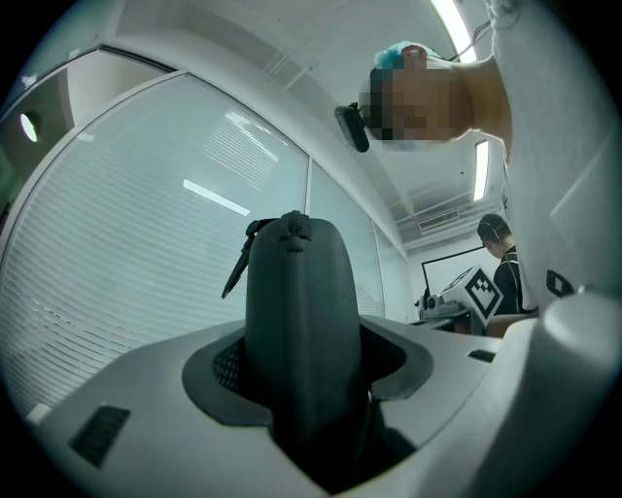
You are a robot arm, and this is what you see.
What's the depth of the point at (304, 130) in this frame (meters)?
1.136 meters

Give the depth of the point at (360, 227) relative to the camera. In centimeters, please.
137.2 centimeters

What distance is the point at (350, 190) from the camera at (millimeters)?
1464 millimeters

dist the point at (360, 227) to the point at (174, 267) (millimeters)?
1379 millimeters

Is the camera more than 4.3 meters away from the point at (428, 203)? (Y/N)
N

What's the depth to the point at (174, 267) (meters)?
0.318 meters

